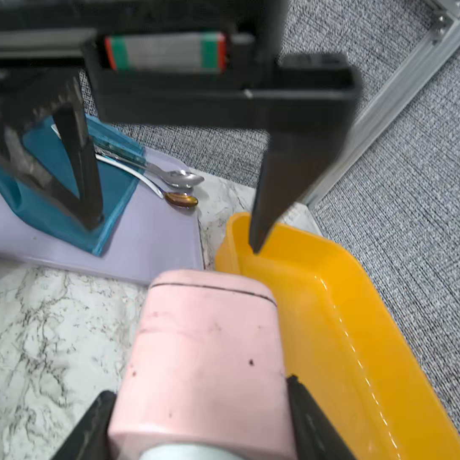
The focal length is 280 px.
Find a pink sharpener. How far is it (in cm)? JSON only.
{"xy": [199, 430], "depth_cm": 7.2}
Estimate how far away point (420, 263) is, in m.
0.50
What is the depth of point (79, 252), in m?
0.33
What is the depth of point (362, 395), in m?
0.37
